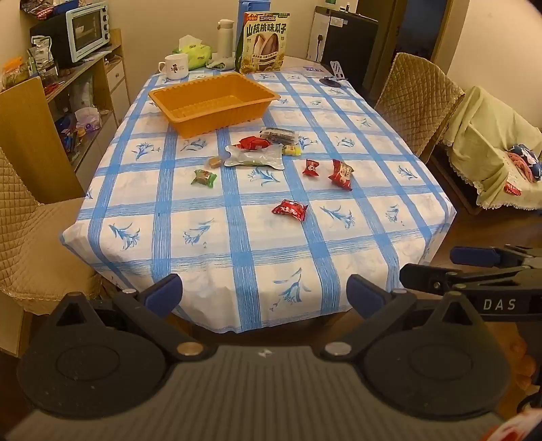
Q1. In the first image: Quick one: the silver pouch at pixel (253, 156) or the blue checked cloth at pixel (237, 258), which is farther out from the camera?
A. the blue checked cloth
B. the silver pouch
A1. B. the silver pouch

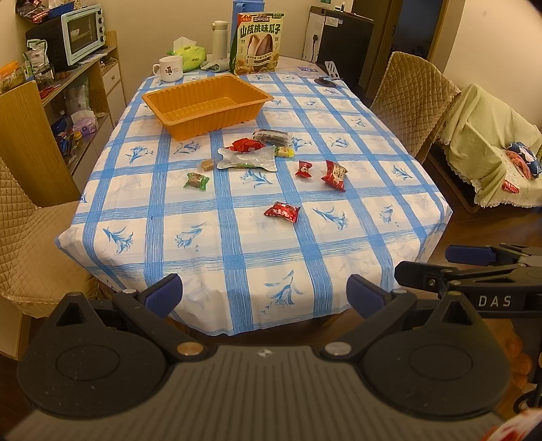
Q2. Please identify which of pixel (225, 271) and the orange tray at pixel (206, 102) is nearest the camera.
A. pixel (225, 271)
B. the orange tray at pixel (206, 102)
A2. A. pixel (225, 271)

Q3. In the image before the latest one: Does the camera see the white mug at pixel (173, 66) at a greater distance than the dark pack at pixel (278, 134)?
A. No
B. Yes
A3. B. Yes

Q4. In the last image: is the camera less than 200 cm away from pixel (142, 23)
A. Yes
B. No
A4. A. Yes

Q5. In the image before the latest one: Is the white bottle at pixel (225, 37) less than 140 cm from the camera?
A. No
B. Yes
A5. B. Yes

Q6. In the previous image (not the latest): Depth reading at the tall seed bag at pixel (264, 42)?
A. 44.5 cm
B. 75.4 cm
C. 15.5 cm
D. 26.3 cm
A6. B. 75.4 cm

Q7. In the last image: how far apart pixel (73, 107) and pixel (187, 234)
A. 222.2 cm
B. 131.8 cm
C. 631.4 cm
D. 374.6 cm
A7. B. 131.8 cm

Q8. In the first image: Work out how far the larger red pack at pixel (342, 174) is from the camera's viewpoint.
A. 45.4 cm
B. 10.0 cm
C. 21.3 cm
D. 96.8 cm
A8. A. 45.4 cm

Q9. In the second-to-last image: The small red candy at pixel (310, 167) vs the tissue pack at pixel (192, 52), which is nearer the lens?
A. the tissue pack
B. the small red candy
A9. B. the small red candy

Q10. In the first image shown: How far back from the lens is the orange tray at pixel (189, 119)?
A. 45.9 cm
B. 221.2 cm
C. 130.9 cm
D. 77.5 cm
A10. A. 45.9 cm

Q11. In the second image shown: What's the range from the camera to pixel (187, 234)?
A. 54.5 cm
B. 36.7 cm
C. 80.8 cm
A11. B. 36.7 cm

